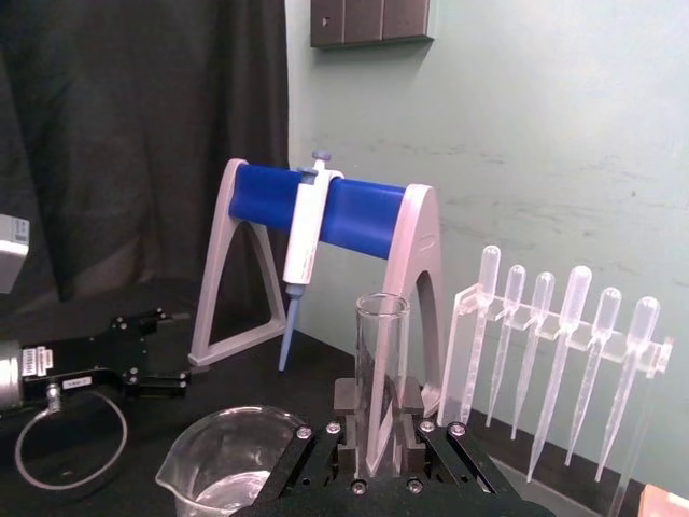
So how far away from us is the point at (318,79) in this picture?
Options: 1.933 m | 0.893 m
0.893 m
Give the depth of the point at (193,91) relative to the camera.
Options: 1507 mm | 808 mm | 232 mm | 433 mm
808 mm
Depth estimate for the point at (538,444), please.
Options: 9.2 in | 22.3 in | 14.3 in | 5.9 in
14.3 in
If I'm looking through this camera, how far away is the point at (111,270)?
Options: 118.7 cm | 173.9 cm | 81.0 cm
81.0 cm
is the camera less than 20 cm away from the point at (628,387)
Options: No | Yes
No
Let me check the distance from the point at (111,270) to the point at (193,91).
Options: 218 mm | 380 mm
380 mm
